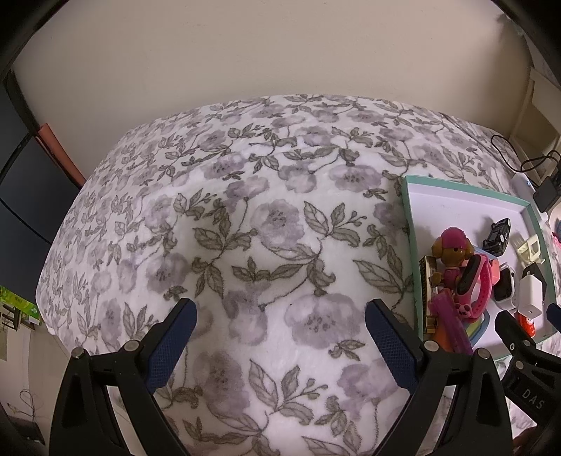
(1) the tray seen at (410, 225) vs the floral blanket seen at (245, 228), which is further away
(a) the floral blanket
(b) the tray
Solution: a
(2) From this vantage point, how far off is the point at (376, 308)?
(a) 0.098 m
(b) 0.026 m
(c) 0.190 m
(d) 0.051 m
Solution: a
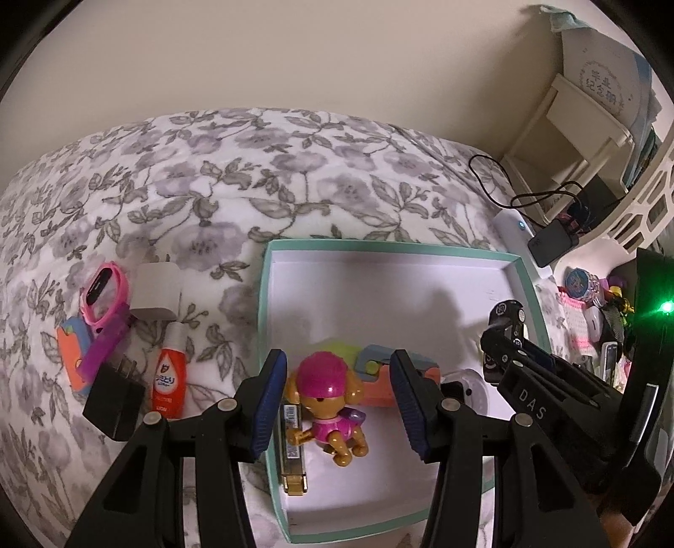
(3) the point at (416, 385) vs the teal-rimmed box seen at (265, 295), which is further away
(a) the point at (416, 385)
(b) the teal-rimmed box seen at (265, 295)
Solution: b
(4) From this vantage point, how far off is the red squeeze bottle seen at (168, 374)?
(a) 0.298 m
(b) 0.076 m
(c) 0.151 m
(d) 0.038 m
Solution: c
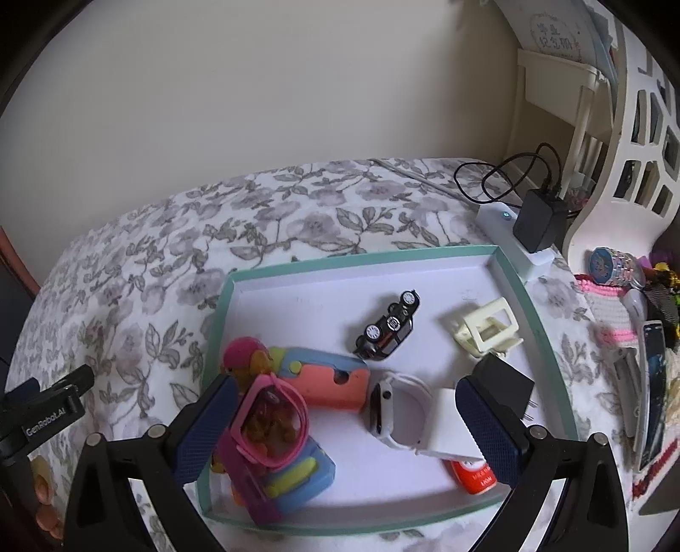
(5) the black toy car seen at (389, 327) vs the white power strip seen at (495, 215), which is further away
(a) the white power strip
(b) the black toy car
Solution: a
(6) From this vantage point, how far off is the shallow green-rimmed tray seen at (298, 266)?
(a) 0.256 m
(b) 0.750 m
(c) 1.285 m
(d) 0.438 m
Solution: a
